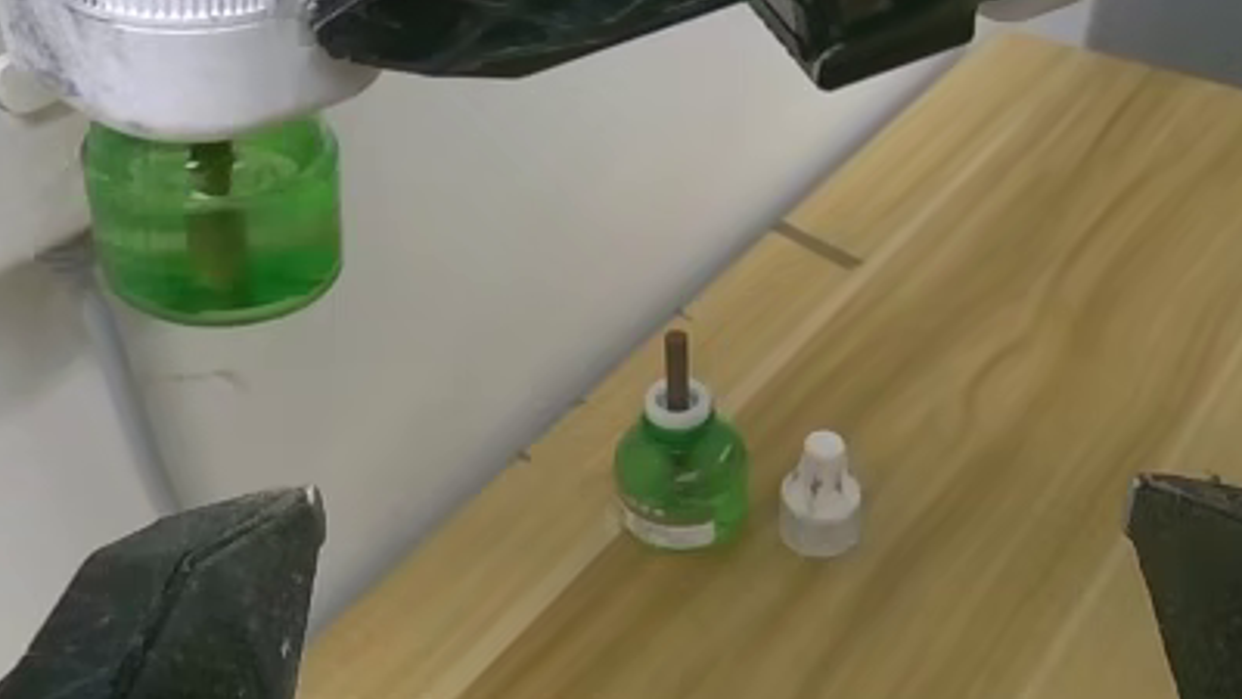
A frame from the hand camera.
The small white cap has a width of 1.1 inches.
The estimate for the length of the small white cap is 1.7 inches.
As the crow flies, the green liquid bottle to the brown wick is 8.1 inches.
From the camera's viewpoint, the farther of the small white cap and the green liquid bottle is the small white cap.
